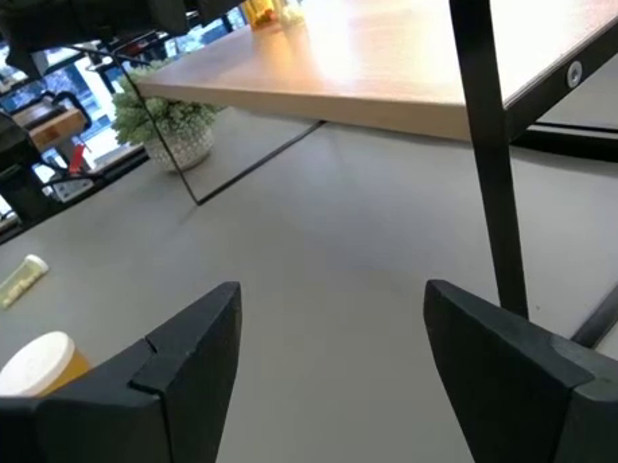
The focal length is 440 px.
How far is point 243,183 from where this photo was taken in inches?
20.23

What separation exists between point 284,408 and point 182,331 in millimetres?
187

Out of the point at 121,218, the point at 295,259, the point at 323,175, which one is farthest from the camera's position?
the point at 121,218

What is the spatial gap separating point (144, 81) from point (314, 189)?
0.616ft

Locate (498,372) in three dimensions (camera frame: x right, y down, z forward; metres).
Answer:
(0.034, 0.025, 0.078)

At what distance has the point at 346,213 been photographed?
0.384 metres

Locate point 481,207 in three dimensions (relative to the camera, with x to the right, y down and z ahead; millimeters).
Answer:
(127, -18, 326)

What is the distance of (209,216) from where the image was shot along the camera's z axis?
481 millimetres

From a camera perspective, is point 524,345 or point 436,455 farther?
point 436,455

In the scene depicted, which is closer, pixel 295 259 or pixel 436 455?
pixel 436 455

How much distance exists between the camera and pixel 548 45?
14.7 cm

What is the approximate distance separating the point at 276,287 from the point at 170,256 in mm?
155

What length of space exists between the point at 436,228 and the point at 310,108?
17.0 centimetres

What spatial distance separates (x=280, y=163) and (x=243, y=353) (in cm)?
28.0

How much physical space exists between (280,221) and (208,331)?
33.9 centimetres

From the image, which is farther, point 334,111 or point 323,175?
point 323,175

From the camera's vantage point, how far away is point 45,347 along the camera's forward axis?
262mm

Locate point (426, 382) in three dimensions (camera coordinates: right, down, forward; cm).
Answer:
(6.0, 7.8, 22.6)

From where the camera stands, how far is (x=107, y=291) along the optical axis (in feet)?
1.403

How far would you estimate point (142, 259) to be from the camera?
1.496 feet

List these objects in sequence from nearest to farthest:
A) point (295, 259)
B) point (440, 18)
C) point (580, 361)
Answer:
1. point (580, 361)
2. point (440, 18)
3. point (295, 259)

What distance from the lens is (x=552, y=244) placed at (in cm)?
27.2

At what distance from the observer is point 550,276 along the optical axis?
254mm
